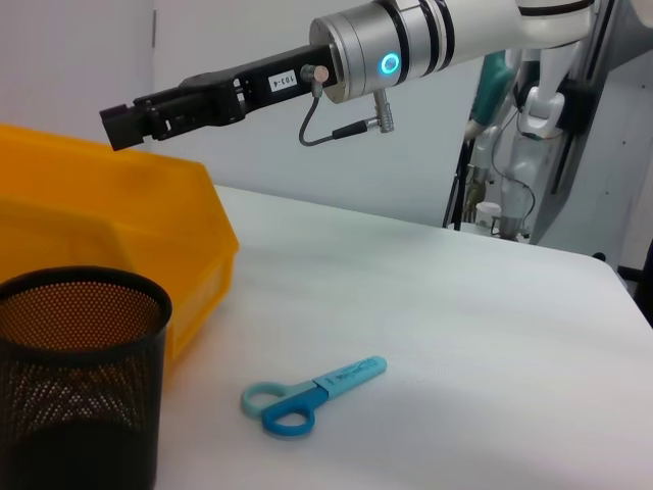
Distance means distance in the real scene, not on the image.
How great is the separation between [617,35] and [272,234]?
147.7 centimetres

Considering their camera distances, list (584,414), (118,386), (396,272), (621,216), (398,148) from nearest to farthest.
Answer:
(118,386), (584,414), (396,272), (398,148), (621,216)

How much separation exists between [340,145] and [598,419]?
1.508 ft

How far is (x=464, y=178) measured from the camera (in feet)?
7.881

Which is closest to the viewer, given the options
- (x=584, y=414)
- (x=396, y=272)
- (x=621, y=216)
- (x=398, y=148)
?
(x=584, y=414)

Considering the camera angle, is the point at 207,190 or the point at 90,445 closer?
the point at 90,445

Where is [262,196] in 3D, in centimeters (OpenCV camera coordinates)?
(-7.3, -6.6, 80.0)

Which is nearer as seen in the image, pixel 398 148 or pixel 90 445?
pixel 90 445

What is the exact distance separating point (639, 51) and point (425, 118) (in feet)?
4.246

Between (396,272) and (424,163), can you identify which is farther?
(424,163)

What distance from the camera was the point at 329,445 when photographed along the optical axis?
0.380 metres

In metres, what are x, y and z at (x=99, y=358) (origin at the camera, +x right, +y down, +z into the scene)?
(-0.091, 0.046, 0.260)

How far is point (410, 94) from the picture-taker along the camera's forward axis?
29.87 inches

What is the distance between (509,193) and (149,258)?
59.86 inches

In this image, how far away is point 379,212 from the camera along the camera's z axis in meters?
0.817

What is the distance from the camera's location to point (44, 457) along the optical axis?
275mm

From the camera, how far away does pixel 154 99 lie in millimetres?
434

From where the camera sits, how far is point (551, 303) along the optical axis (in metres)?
0.624

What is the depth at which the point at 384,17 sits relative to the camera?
0.453 m

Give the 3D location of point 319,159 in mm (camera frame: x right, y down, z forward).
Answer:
(0, -114, 803)

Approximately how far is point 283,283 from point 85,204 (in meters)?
0.186

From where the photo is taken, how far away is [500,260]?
0.711m

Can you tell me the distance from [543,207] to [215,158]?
1405 mm
